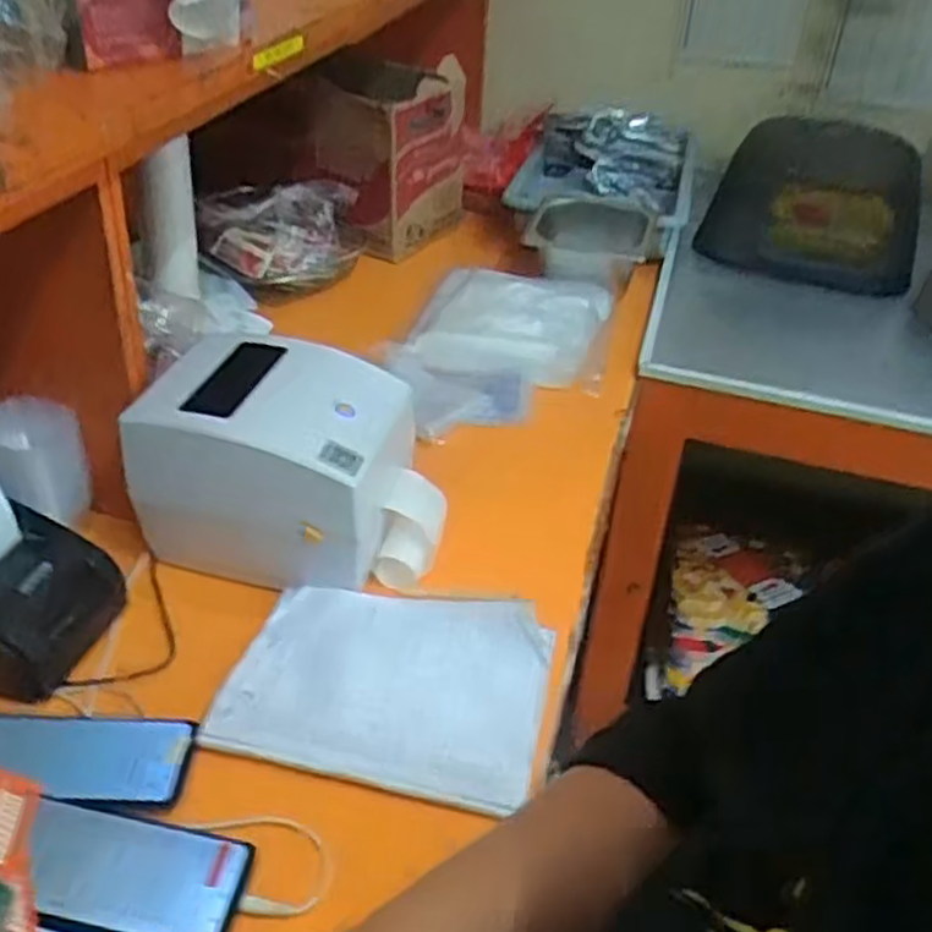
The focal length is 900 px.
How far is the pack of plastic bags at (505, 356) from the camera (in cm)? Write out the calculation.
Edges: (384, 354), (593, 353)
Physical span ≈ 26.8 cm
Span in pixels = sqrt((593 - 384)^2 + (354 - 353)^2) = 209 px
Distance = focal length * physical span / span in pixels = 900 * 26.8 / 209 = 115.4 cm
